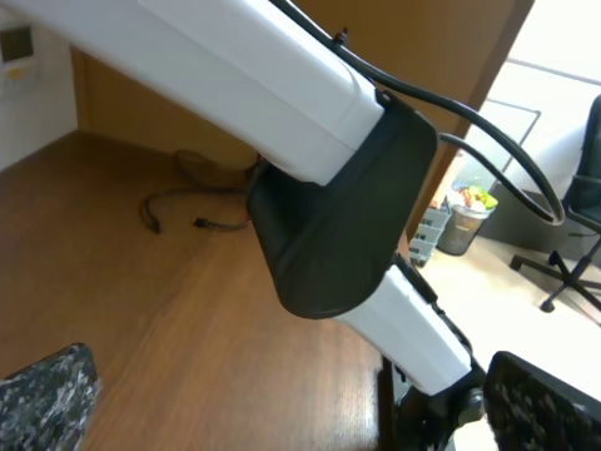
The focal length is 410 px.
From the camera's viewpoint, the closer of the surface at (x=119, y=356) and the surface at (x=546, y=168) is the surface at (x=119, y=356).
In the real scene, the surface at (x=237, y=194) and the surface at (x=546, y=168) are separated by 232 cm, point to point.
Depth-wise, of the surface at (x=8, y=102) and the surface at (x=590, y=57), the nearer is the surface at (x=8, y=102).
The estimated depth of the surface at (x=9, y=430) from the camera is 6 cm.
